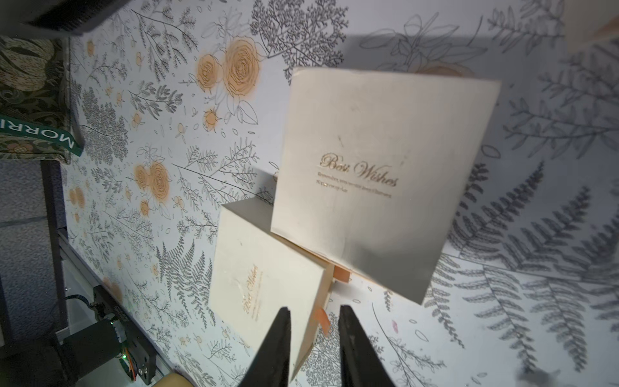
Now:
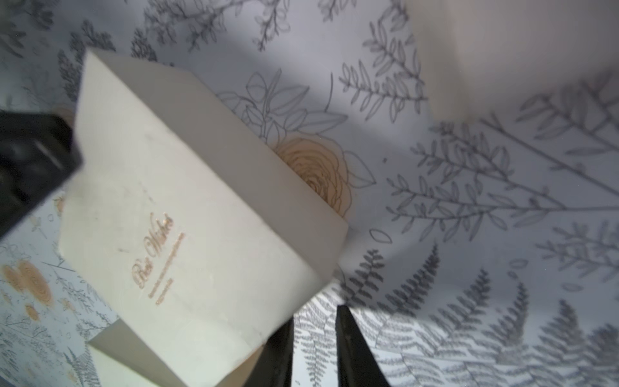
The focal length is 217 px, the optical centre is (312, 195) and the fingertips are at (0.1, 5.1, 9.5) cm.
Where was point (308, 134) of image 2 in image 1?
[447, 63]
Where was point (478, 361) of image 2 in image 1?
[562, 277]
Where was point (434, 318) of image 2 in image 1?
[525, 231]
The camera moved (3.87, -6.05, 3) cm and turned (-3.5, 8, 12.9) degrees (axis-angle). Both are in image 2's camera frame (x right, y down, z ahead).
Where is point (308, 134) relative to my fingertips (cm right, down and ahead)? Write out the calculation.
Match in image 1: (447, 63)
Lens distortion: small, but non-square pixels can throw off triangulation
Depth by eye ≈ 8.5 cm
Right of the camera ≈ -0.1 cm
Down from the camera ≈ -2.2 cm
Offset = (right, down, depth) - fingertips = (-0.1, -2.2, 8.5) - (0.1, 5.1, 9.5) = (-0.2, -7.3, -1.0) cm
Is that point where the fingertips would close? no
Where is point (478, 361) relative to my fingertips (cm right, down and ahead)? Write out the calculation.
Match in image 1: (562, 277)
Lens distortion: small
Without the rotation = (562, 277) rotated by (3.5, -8, -12.9) degrees = (507, 206)
Disparity in y = 206 - 361 = -155 px
Pixels from centre = 206 - 195 = 11 px
Depth = (focal length * move down - pixels from centre * move ahead) / disparity = (217 * (-6.05) - 11 * 3) / (-155) = (-1312.85 - 33) / (-155) = -1345.85 / (-155) = 8.7 cm
Right of the camera ≈ 6.6 cm
Down from the camera ≈ 6.2 cm
Offset = (right, down, depth) - fingertips = (6.6, 6.2, 8.7) - (0.1, 5.1, 9.5) = (6.5, 1.1, -0.8) cm
Is that point where the fingertips would close? no
